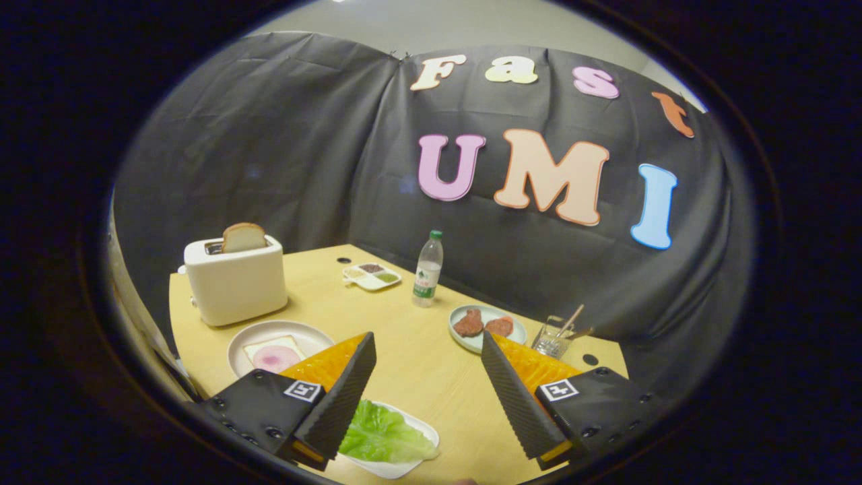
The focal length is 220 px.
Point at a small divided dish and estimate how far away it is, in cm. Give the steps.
Position in the image: (371, 274)
Endpoints: (344, 277), (401, 277)
Apparent size = 401 - 344 = 57 px
Physical size ≈ 18.1 cm
Depth = focal length · physical size / apparent size = 220 · 18.1 / 57 = 69.9 cm
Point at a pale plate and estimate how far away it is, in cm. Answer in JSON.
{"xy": [468, 341], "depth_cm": 45.5}
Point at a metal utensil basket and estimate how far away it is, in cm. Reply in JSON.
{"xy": [554, 339], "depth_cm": 39.2}
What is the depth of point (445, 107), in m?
0.74
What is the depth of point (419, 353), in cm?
40.0
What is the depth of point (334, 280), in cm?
61.2
